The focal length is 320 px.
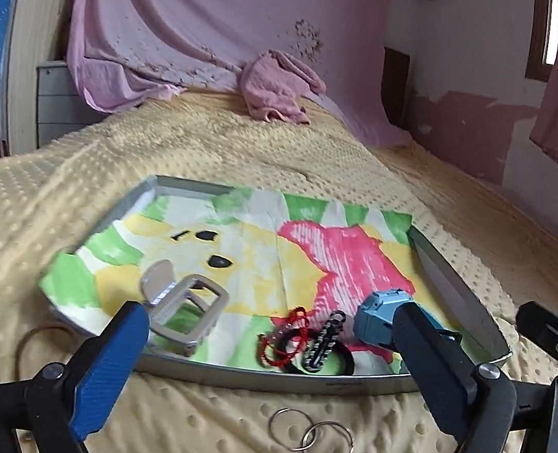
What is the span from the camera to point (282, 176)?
0.550 meters

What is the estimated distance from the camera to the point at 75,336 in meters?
0.144

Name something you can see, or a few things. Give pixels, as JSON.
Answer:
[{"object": "red cord bracelet", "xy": [286, 335]}, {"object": "black-and-white braided band", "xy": [325, 345]}]

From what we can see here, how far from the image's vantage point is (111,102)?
105.2 centimetres

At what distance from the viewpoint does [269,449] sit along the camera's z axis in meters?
0.140

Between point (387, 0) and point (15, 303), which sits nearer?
point (15, 303)

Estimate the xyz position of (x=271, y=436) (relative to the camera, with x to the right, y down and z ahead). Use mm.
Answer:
(-4, 116, 147)

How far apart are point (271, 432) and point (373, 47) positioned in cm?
185.2

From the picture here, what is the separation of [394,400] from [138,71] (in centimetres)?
131.4

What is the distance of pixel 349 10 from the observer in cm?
142.6

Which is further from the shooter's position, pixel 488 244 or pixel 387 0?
pixel 387 0

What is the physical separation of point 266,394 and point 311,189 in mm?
397

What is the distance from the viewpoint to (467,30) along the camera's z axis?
1.146m

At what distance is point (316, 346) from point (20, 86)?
140.6 cm

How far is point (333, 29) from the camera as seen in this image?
4.770ft

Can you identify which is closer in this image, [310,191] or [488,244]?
[310,191]

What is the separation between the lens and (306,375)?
0.162 m

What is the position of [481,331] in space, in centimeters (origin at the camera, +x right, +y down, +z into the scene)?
(19.2, 10.1, 24.5)
